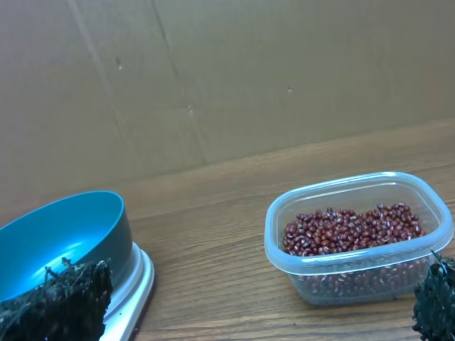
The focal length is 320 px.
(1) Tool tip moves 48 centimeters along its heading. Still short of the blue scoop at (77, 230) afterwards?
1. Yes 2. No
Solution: 2
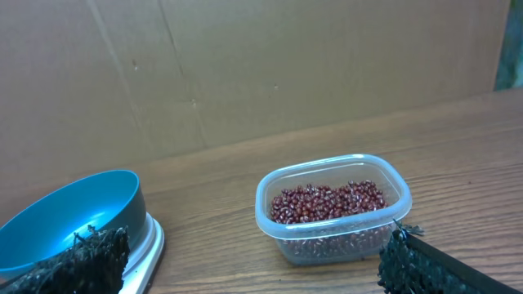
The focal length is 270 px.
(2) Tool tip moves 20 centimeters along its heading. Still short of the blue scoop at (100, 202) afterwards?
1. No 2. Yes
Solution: 2
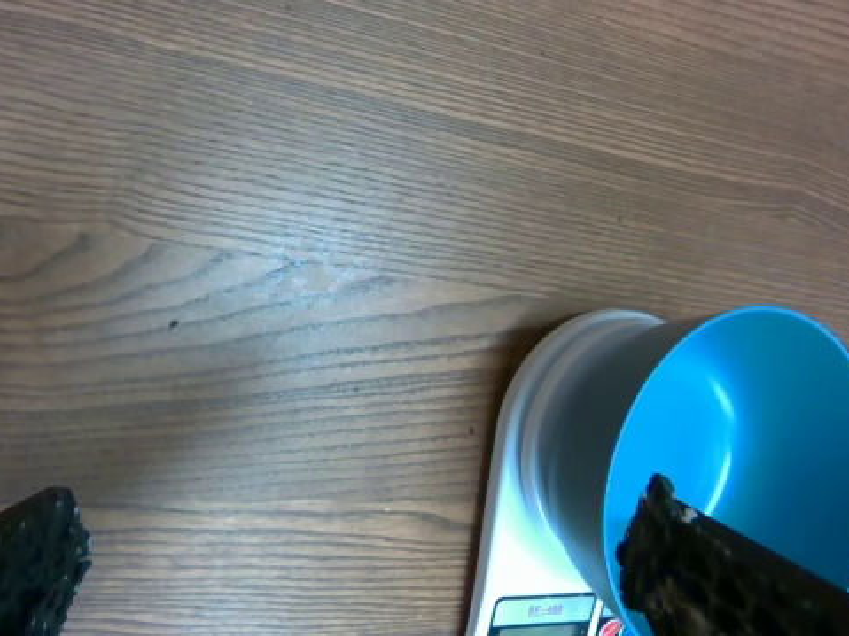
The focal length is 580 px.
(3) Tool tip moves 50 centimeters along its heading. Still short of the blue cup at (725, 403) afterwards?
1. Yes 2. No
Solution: 2
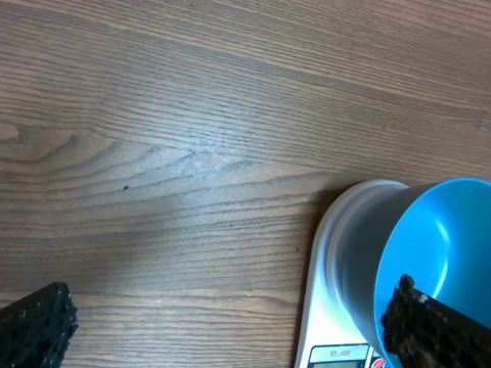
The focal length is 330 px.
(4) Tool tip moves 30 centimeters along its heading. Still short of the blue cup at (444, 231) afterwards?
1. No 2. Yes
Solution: 1
